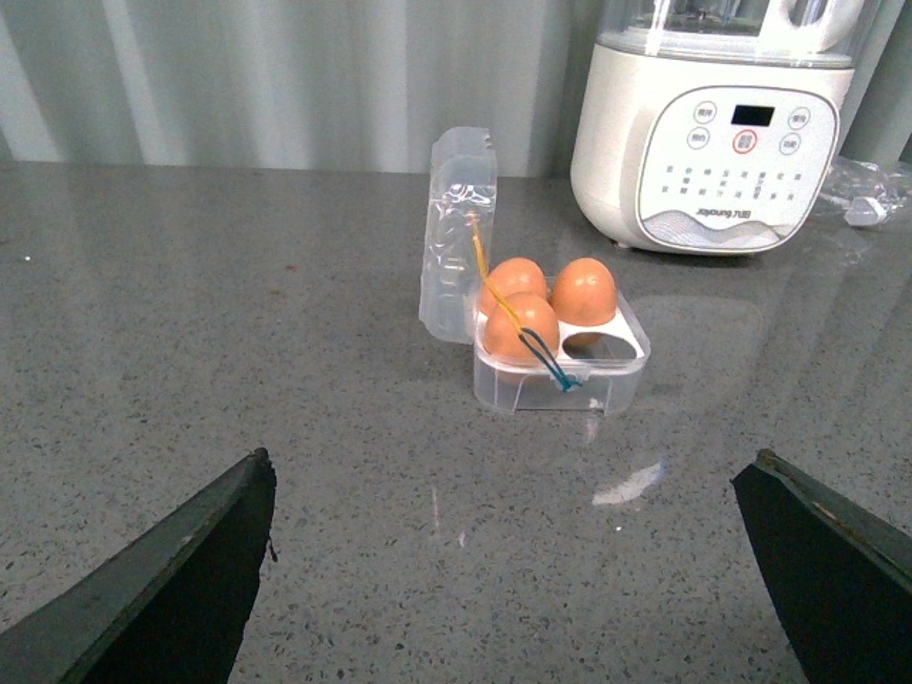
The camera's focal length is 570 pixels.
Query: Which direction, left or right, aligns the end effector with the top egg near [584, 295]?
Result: Right, no doubt.
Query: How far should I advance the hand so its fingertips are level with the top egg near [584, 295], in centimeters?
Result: About 23.8 cm along the axis.
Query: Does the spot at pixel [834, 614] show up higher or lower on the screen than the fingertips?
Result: The spot at pixel [834, 614] is lower in the shot.
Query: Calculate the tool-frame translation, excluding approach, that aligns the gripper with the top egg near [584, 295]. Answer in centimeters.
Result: It's 7.0 cm right and 7.4 cm down.
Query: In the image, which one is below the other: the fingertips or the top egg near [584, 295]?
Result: In the image, the fingertips are below the top egg near [584, 295].
